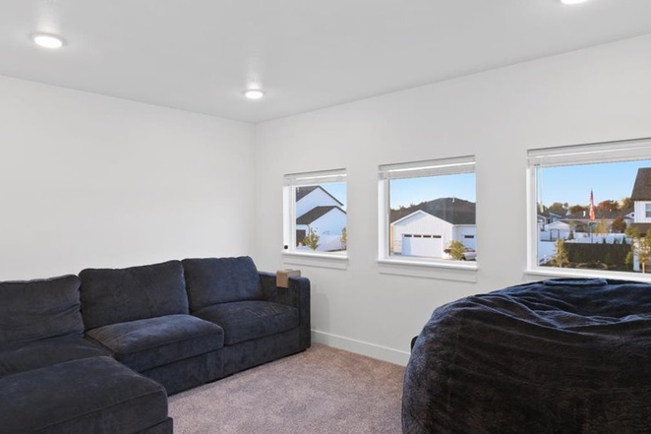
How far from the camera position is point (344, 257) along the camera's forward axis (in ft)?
14.7

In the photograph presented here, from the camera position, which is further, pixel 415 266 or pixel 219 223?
pixel 219 223

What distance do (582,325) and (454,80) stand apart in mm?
2340

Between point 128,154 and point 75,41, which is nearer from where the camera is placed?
point 75,41

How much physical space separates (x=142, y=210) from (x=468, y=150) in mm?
3064

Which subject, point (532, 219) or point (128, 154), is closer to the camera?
point (532, 219)

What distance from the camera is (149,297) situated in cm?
361

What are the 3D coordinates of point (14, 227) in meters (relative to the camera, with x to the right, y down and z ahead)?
(-2.53, 0.09, 3.28)

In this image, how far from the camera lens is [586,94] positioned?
10.3 ft

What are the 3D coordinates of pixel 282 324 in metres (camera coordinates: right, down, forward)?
(-0.41, 0.99, 3.97)

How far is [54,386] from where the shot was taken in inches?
81.0

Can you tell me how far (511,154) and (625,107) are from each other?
727 millimetres

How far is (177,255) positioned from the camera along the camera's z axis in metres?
4.46

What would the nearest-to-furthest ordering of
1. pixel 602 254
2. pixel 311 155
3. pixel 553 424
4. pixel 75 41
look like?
1. pixel 553 424
2. pixel 75 41
3. pixel 602 254
4. pixel 311 155

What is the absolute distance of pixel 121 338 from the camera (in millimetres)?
2975

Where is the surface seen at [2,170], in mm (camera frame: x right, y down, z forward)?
(-2585, -370, 3221)

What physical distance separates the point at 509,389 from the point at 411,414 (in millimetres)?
588

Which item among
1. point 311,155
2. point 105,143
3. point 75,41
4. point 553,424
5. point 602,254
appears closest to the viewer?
point 553,424

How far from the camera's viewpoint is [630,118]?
2.99 meters

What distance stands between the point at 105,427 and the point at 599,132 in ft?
11.4

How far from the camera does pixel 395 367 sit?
3.90m

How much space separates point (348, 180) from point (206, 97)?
63.6 inches

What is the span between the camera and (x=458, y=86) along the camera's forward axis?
3.69 metres
